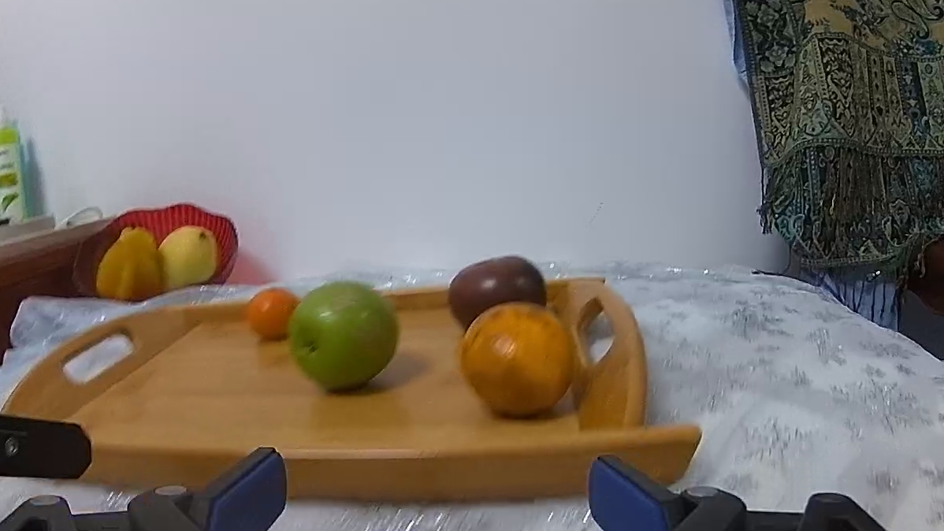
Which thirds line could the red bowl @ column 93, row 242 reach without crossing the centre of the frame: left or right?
left
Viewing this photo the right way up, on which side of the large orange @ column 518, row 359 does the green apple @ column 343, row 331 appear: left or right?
left
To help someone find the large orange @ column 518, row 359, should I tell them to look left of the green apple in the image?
no
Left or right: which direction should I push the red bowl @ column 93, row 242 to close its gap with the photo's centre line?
right
